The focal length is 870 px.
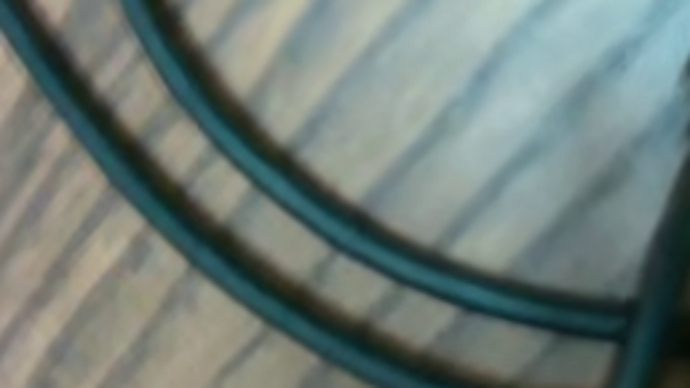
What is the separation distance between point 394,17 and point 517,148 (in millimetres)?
21

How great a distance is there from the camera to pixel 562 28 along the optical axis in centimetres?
9.4

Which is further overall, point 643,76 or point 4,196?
point 4,196

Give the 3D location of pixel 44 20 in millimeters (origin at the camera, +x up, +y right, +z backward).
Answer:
(23, -38, -126)

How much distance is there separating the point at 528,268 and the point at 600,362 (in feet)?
0.044

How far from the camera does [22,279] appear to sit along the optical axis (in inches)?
5.09

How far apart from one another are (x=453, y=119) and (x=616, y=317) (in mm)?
29

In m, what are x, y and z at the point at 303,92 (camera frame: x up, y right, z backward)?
(0.012, -0.004, -0.109)

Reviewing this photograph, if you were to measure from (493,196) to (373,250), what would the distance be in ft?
0.051

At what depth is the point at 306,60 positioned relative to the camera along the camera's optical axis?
109mm

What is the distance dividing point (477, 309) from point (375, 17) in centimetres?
3.6

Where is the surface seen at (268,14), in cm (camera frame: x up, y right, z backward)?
(2.2, -0.8, -11.1)

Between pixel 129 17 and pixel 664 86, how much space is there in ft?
0.218

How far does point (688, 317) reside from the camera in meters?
0.087

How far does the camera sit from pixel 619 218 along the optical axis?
0.092 m

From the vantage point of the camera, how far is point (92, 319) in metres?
0.124

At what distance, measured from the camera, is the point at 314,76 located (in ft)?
0.356

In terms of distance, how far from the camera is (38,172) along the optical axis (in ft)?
0.418

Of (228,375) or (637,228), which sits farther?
(228,375)

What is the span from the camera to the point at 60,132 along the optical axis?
12.6cm

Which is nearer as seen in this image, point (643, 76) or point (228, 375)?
point (643, 76)
